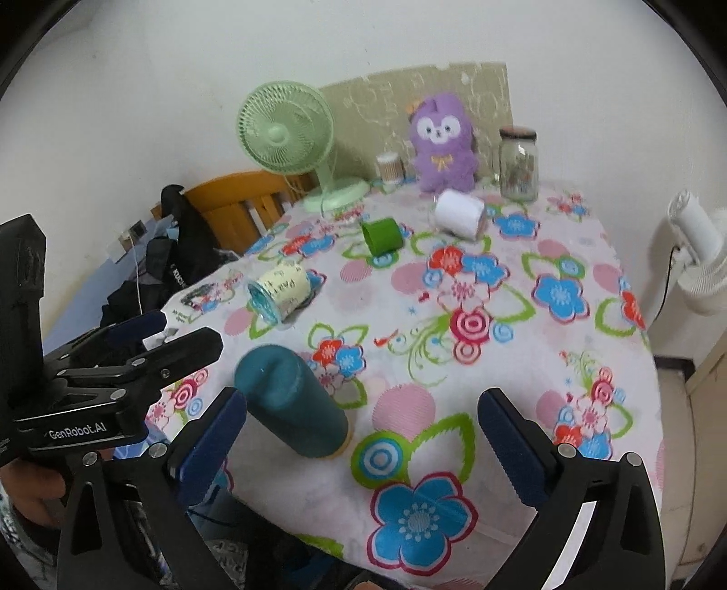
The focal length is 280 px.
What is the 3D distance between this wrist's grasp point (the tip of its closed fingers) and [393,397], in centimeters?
13.9

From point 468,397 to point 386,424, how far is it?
7.9 cm

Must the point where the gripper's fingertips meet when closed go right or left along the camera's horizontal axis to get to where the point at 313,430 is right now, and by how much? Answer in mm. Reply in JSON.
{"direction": "left", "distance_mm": 36}

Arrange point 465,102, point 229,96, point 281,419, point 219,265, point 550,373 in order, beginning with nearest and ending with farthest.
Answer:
point 281,419, point 550,373, point 465,102, point 229,96, point 219,265

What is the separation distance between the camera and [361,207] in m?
0.57

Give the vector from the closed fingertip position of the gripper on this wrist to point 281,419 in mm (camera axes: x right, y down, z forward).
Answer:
(-53, 34, 38)

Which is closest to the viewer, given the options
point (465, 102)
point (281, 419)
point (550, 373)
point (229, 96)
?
point (281, 419)

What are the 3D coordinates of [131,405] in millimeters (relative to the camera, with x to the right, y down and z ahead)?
(-80, 33, 69)

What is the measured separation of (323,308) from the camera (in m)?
0.37

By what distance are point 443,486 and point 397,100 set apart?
69.7 cm

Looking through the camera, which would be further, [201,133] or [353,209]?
[201,133]

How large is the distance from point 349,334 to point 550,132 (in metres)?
0.60

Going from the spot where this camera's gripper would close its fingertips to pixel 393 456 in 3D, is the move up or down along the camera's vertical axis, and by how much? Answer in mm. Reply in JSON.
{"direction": "down", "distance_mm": 88}

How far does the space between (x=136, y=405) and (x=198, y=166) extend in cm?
108.6

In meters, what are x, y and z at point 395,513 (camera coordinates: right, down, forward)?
(0.028, 0.161, 0.178)

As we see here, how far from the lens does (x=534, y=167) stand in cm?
39.0

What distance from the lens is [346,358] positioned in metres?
0.30

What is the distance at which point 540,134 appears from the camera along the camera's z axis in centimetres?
42.7

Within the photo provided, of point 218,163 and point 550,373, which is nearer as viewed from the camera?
point 550,373

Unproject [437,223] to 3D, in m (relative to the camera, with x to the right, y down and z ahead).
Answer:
(0.117, -0.134, 0.404)

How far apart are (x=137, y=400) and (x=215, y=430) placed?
34 millimetres

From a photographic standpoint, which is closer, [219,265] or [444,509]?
[444,509]

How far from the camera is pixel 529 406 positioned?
0.21 metres

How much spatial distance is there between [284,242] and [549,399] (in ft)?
1.73

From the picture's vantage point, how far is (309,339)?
33.9 centimetres

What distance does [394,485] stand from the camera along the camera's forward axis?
19.6 cm

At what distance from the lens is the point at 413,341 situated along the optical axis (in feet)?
0.97
